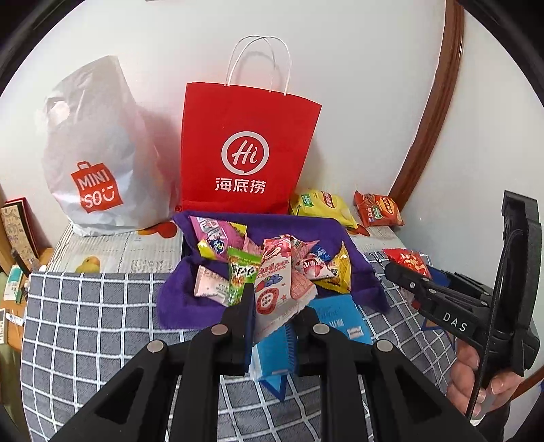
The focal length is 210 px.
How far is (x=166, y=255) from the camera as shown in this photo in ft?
1.086

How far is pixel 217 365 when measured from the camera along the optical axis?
61 mm

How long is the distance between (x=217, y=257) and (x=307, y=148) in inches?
9.81

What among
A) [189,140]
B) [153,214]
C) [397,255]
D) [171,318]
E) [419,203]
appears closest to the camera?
[397,255]

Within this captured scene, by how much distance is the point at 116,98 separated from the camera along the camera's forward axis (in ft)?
0.600

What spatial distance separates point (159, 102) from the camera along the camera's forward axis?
0.314 m

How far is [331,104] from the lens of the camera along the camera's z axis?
41.3 centimetres

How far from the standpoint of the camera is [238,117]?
0.964ft

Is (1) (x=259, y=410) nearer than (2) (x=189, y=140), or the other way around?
(1) (x=259, y=410)

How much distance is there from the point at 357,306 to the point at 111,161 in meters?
0.474

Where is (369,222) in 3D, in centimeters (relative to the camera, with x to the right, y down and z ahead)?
(29.1, -3.9, 55.3)

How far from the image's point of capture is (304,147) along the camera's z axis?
1.161 feet

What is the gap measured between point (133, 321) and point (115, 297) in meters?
0.051

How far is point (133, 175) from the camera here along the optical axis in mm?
268

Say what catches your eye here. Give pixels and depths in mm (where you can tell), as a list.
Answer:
- red paper bag (248, 146): 336 mm
- bench (95, 306): 214 mm
- blue packet (343, 320): 242 mm
- purple tray (272, 224): 427 mm
- pink-and-white snack packet (277, 289)
- white plastic bag (95, 153)

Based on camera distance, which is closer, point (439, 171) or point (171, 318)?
point (171, 318)

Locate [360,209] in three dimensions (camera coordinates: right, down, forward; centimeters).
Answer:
(27.6, -8.1, 58.0)

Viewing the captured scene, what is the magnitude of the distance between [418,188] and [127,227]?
2.787 ft
